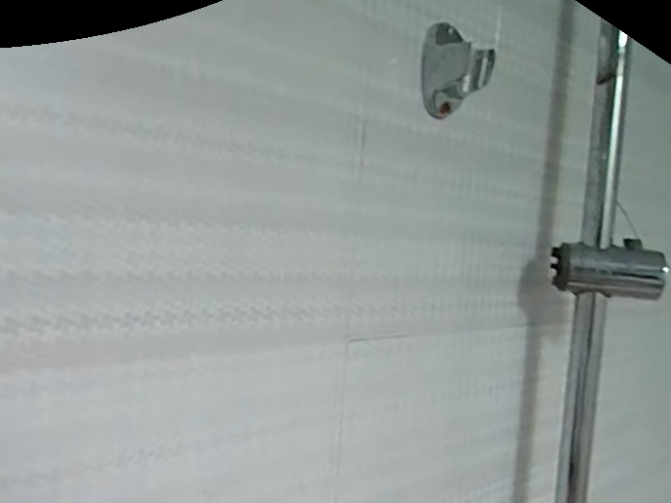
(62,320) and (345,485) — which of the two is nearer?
(62,320)

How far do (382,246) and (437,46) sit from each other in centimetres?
13.6

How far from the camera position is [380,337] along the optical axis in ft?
1.297

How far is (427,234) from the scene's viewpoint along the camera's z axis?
41.3cm

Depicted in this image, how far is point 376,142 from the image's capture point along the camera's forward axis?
36.7 centimetres

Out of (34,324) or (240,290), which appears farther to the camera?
(240,290)

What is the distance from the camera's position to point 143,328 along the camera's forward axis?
286mm

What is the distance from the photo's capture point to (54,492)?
10.37 inches

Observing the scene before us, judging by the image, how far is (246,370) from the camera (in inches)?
12.84

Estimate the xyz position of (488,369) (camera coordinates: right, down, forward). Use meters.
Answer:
(0.127, 0.098, 0.479)

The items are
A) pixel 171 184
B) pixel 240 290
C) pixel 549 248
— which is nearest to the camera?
pixel 171 184

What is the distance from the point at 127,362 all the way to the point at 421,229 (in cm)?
21.7

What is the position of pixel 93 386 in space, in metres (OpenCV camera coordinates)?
(-0.114, 0.064, 0.271)

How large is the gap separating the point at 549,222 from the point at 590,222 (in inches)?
1.90

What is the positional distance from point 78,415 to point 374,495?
220 millimetres

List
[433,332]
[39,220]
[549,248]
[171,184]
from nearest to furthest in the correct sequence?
[39,220] → [171,184] → [433,332] → [549,248]

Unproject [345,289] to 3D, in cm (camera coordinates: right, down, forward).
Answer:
(0.7, 2.4, 37.0)

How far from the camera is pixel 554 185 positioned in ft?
1.666

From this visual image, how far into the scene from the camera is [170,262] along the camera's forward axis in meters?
0.292

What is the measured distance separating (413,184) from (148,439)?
229mm

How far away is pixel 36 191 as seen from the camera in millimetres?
249

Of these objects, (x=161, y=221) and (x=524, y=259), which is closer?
(x=161, y=221)

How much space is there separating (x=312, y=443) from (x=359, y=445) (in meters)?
0.042
